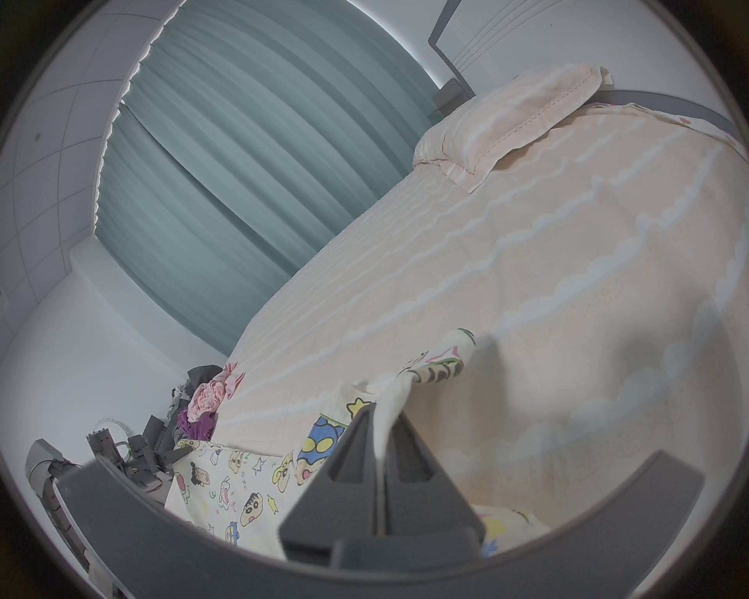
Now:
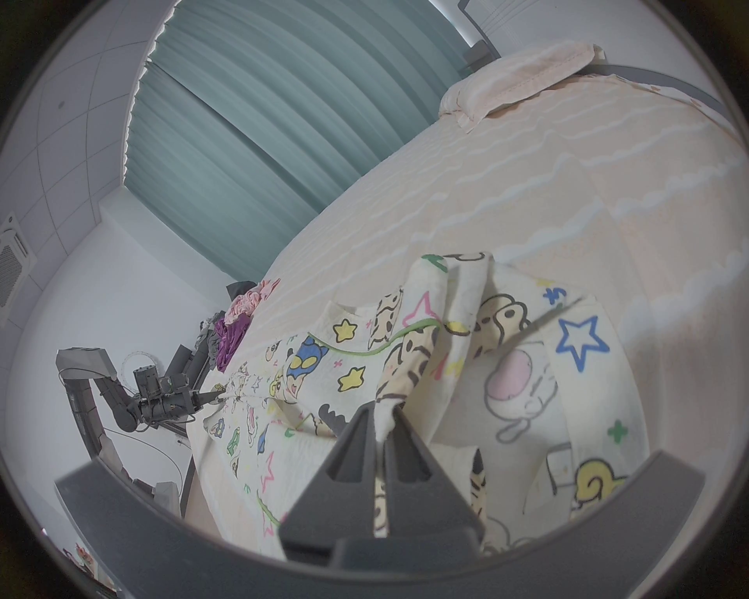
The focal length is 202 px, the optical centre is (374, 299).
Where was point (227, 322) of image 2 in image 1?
[190, 418]
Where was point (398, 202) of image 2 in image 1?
[388, 319]
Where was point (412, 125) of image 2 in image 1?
[385, 179]
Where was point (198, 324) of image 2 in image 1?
[170, 392]
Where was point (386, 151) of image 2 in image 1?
[359, 208]
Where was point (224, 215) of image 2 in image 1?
[192, 277]
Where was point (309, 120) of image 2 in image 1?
[277, 177]
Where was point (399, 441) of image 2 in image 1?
on the gripper
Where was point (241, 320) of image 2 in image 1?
[204, 421]
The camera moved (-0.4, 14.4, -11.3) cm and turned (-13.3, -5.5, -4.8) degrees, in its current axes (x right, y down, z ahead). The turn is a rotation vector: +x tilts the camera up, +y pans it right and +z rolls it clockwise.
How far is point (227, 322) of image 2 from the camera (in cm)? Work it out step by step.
In image 1: (190, 418)
Lens distortion: too large to triangulate
Depth by eye: about 76.1 cm
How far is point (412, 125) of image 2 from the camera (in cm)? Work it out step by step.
In image 1: (385, 179)
Lens distortion: too large to triangulate
Depth by eye: about 103.0 cm
